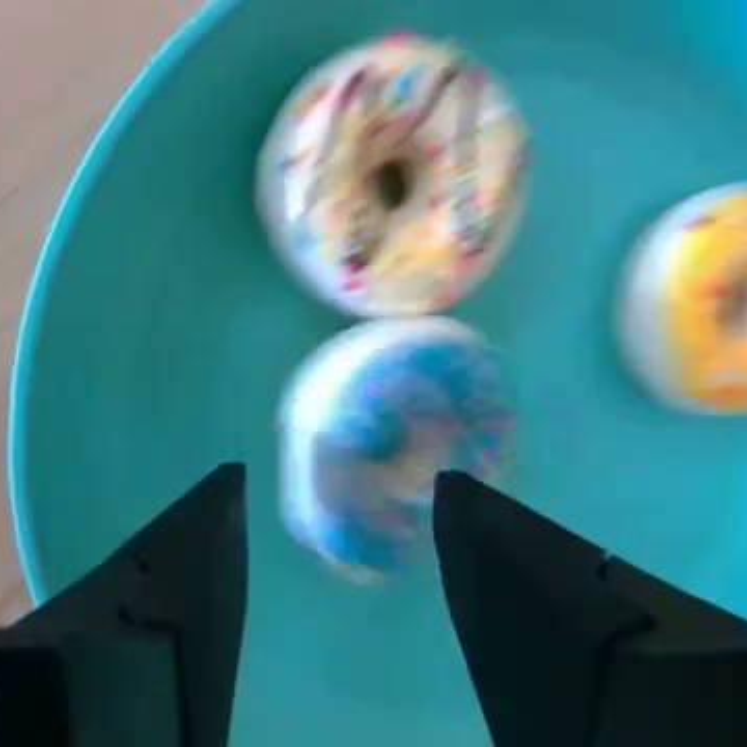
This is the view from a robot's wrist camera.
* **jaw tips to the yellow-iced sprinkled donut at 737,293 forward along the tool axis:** 4 cm
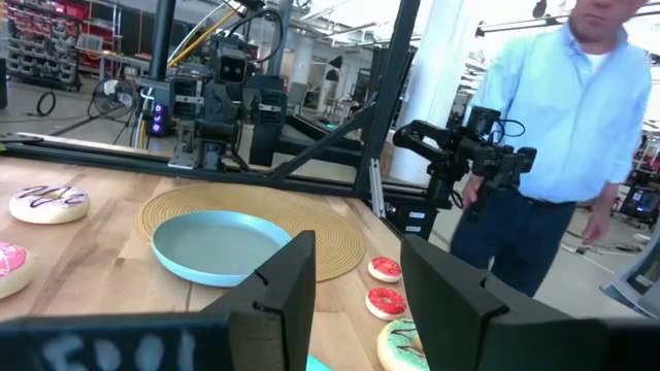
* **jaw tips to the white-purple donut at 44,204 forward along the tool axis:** 23 cm
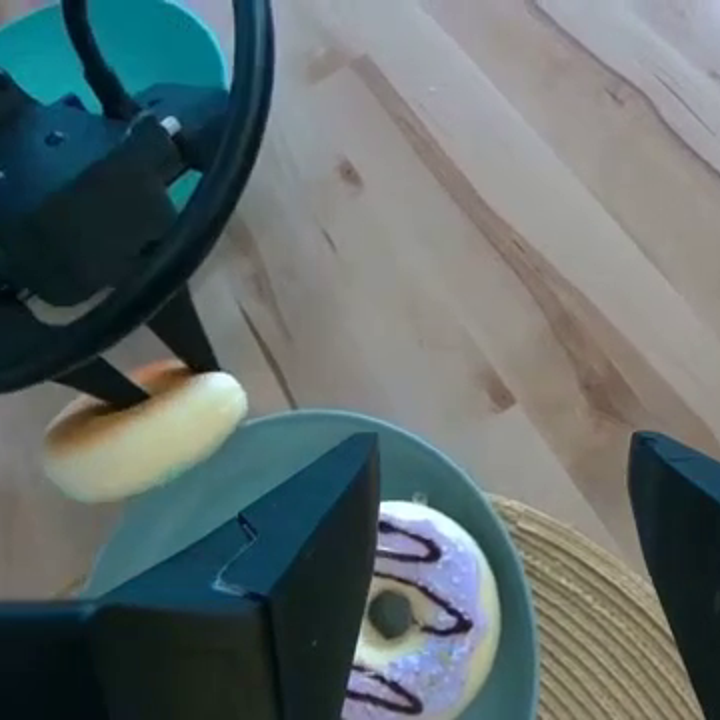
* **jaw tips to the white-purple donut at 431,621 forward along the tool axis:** 9 cm
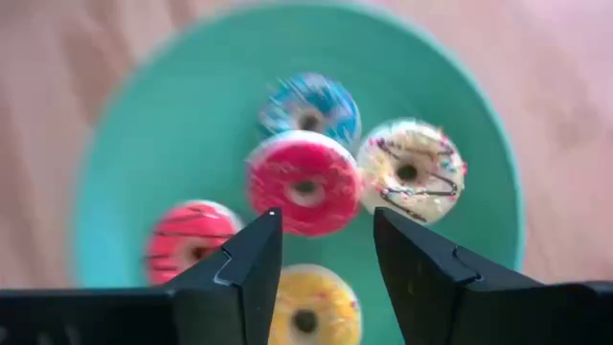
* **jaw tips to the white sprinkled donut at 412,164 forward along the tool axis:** 3 cm
